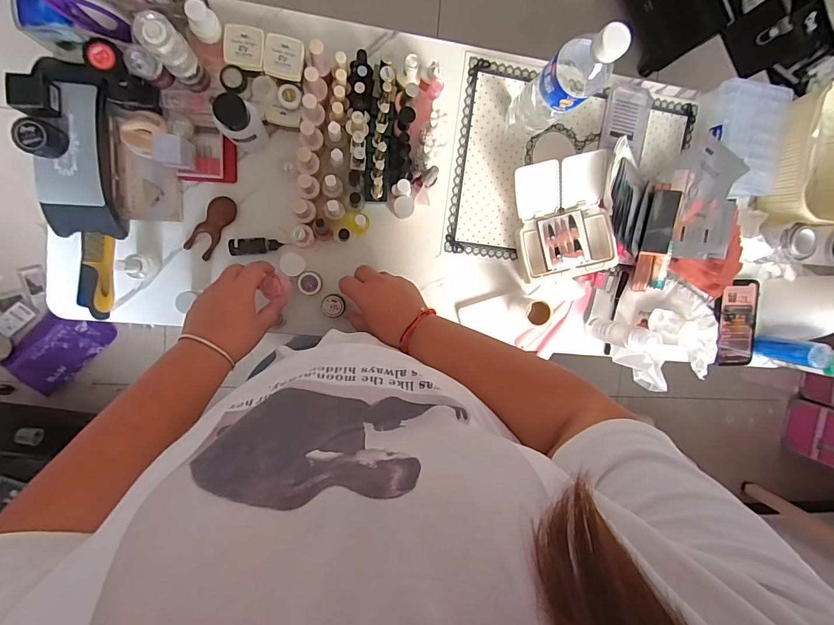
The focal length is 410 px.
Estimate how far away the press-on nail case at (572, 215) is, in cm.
61.1
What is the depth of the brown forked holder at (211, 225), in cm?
57.1
